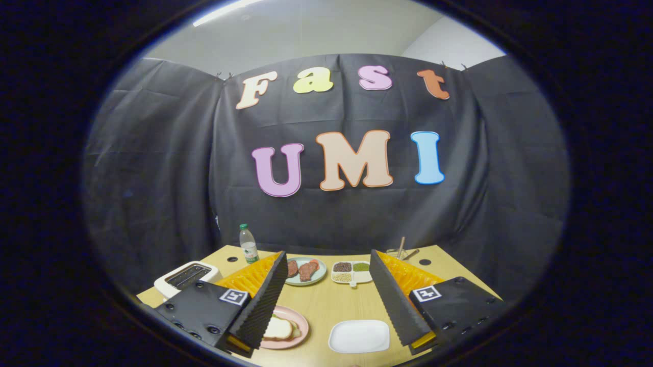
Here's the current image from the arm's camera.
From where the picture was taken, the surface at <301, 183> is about 0.844 meters away.
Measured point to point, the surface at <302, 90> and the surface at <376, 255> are 1.027 meters apart.
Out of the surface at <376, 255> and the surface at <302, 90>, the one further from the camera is the surface at <302, 90>.
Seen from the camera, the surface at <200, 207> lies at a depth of 0.775 meters.
